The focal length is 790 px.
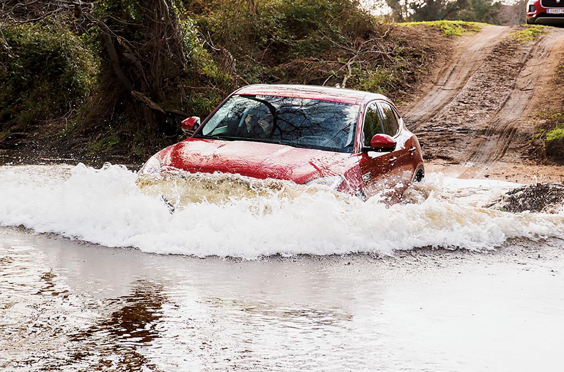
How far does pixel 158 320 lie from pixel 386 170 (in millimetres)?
4585

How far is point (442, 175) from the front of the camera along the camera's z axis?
1399 centimetres

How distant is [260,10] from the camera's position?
23.9m

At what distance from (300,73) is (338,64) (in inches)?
47.9

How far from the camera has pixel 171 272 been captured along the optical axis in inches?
256

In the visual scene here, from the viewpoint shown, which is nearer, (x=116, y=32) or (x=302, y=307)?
(x=302, y=307)

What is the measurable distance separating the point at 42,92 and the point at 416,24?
13236 millimetres

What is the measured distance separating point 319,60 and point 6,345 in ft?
62.0

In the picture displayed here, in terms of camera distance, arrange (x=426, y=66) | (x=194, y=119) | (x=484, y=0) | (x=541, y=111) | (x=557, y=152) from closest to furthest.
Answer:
(x=194, y=119) < (x=557, y=152) < (x=541, y=111) < (x=426, y=66) < (x=484, y=0)

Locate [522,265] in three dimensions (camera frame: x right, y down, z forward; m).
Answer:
(2.36, 0.78, 7.69)

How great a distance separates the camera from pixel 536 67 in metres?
21.5

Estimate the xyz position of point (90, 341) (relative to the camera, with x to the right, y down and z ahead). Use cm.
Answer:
(-112, 90, 462)

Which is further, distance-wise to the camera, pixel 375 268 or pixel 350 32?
pixel 350 32

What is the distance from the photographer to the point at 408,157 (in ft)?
32.9

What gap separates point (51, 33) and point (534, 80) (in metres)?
12.6

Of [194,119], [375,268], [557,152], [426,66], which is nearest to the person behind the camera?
[375,268]

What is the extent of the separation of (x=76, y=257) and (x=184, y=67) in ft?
36.1

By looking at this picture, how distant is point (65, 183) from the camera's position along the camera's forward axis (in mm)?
9115

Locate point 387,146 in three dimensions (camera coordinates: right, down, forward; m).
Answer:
(1.16, -0.43, 8.67)

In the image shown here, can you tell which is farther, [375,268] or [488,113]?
[488,113]

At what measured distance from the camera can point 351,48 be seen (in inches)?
923

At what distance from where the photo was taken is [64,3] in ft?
52.8

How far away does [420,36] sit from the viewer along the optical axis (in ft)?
83.1
